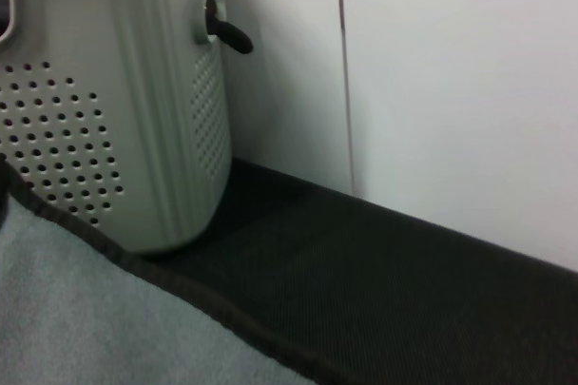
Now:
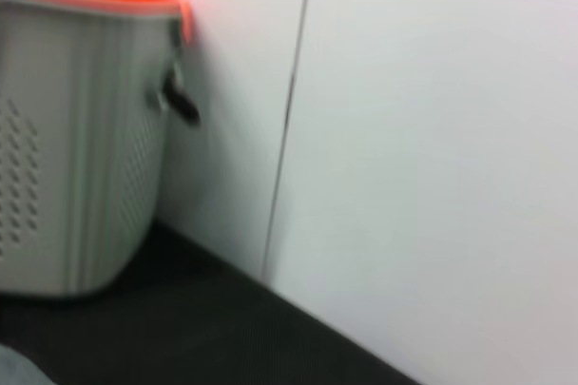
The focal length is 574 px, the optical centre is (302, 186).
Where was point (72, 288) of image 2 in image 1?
[172, 237]
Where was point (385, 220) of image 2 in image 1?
[471, 102]
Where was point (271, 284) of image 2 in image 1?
[363, 198]
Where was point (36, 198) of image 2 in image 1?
[113, 159]
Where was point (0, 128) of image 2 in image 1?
[60, 100]
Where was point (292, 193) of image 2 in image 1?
[364, 99]
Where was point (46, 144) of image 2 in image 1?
[107, 104]
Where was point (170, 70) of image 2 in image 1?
[209, 1]
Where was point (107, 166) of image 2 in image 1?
[172, 113]
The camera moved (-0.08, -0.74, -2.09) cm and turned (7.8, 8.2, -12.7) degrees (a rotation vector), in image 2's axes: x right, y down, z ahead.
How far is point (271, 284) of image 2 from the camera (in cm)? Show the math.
Match in image 1: (363, 198)
Lens distortion: small
Without the rotation = (363, 198) rotated by (-7.8, -8.2, 12.7) degrees = (269, 280)
Shift in y = 280 - 284 = -4 px, too small to triangulate
Depth ~ 49.8 cm
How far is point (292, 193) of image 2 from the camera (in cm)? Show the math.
Match in image 1: (364, 99)
Lens distortion: small
Without the rotation = (364, 99) rotated by (-7.8, -8.2, 12.7) degrees = (291, 184)
Shift in y = 184 - 193 = -9 px, too small to triangulate
Depth ~ 46.4 cm
